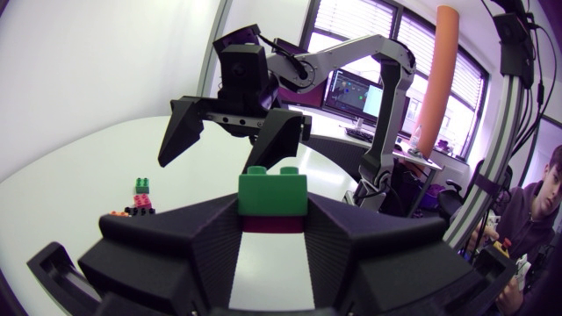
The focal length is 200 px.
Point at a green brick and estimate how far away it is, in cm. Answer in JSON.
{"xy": [272, 193], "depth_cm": 9.4}
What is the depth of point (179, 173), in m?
0.477
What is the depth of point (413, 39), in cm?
184.0
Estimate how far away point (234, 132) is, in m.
0.224
